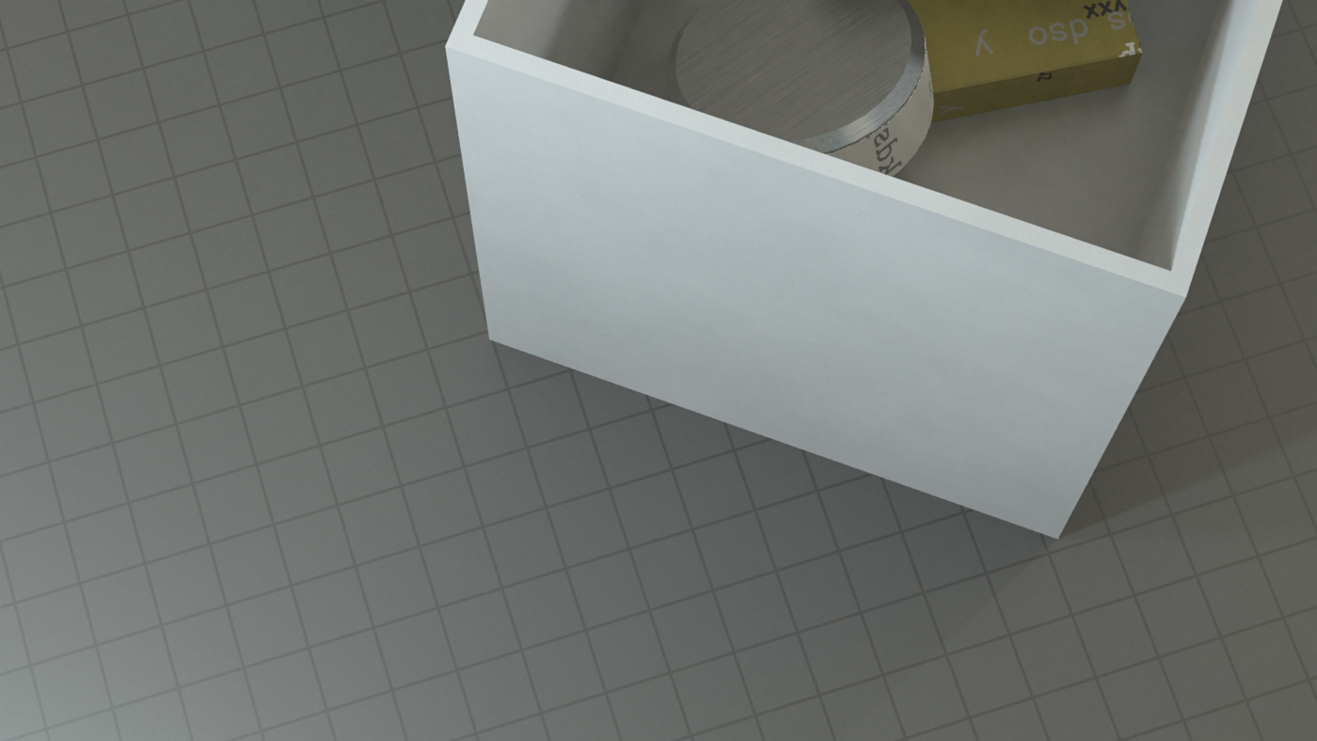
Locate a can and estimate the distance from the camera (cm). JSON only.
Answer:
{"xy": [811, 74], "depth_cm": 86.6}

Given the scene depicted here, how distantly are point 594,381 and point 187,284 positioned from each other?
0.465 feet

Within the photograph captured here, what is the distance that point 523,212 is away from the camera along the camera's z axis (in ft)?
2.589

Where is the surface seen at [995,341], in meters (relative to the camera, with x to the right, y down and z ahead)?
(0.094, -0.008, 0.750)

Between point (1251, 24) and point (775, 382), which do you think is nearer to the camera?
point (1251, 24)

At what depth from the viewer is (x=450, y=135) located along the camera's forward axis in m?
0.933

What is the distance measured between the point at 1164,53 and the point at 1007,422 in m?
0.200

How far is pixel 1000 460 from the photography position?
0.837m

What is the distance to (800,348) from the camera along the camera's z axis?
2.658 ft

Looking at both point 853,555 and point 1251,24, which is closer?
point 1251,24

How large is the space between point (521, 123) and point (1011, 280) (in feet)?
0.453

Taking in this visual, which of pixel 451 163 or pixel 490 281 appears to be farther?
pixel 451 163

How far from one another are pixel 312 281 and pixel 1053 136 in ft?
0.847

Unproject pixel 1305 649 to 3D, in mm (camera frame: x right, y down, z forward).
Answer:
(209, 90, 875)

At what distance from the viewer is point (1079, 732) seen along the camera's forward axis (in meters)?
0.865

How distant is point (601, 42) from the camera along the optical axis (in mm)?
891

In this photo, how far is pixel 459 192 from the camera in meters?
0.926

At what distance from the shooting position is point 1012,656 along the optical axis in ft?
2.864
